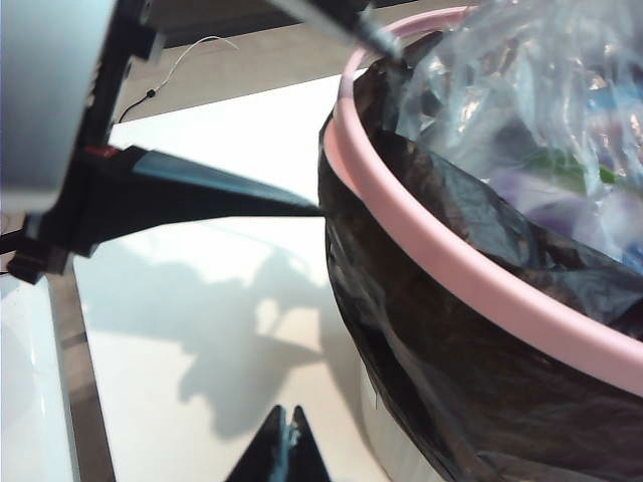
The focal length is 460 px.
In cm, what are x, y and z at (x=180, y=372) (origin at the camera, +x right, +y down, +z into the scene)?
(-12.9, 11.6, 40.2)

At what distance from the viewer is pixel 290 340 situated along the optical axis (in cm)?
42.6

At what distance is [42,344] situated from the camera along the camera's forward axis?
0.427m

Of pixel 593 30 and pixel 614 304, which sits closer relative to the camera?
pixel 614 304

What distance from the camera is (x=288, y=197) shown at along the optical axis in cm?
16.8

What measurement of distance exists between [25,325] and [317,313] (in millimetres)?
280

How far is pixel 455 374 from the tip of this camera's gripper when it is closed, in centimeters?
7.4

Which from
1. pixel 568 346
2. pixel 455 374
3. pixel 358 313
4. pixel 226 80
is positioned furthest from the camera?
pixel 226 80

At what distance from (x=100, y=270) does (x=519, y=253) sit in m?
0.454

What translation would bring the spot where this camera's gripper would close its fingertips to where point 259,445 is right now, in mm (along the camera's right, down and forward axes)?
(-3, 0, -13)

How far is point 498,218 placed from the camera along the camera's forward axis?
149 mm

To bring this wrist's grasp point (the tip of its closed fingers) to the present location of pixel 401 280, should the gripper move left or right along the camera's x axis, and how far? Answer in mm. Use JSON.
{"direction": "right", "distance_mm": 34}

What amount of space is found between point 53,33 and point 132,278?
0.444 m

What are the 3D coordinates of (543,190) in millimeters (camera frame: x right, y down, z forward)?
(80, -18, 171)

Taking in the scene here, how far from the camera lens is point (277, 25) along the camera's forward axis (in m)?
2.795

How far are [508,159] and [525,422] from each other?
0.303 feet

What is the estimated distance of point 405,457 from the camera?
0.316m

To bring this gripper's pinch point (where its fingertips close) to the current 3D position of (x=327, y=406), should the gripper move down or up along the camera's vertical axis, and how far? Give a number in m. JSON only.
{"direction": "down", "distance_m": 0.102}

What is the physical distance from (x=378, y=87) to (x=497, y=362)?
0.379ft

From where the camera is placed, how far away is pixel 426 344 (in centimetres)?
15.3

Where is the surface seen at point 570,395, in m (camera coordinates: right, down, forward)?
(0.069, 0.044, 0.131)

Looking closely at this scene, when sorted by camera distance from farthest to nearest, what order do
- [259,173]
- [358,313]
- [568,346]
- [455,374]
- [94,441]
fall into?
[259,173], [94,441], [358,313], [455,374], [568,346]

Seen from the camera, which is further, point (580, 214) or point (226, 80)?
point (226, 80)

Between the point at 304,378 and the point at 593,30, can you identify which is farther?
the point at 304,378

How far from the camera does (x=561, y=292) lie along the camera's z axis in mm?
131

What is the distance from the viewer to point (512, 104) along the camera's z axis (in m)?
0.169

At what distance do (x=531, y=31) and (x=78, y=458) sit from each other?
410 millimetres
